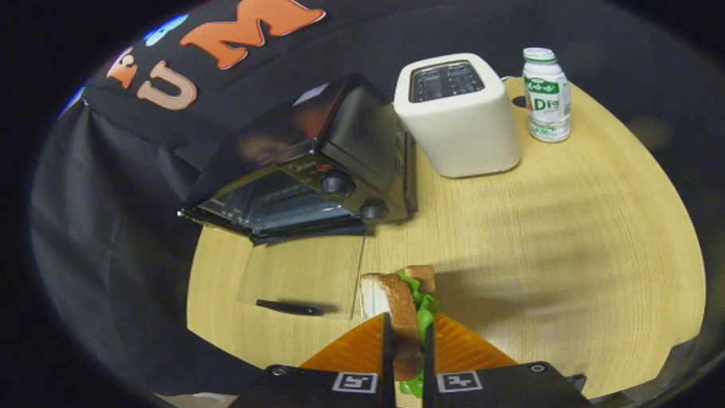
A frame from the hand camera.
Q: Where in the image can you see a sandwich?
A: column 402, row 304
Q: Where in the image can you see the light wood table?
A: column 570, row 249
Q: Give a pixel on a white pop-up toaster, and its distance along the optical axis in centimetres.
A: column 458, row 116, 25.8 centimeters
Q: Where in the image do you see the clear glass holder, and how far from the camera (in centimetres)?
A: no clear glass holder in view
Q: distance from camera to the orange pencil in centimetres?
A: orange pencil not found
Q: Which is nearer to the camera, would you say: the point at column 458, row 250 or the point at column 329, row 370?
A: the point at column 329, row 370
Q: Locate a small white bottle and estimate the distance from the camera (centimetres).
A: column 546, row 96, 25.1 centimeters
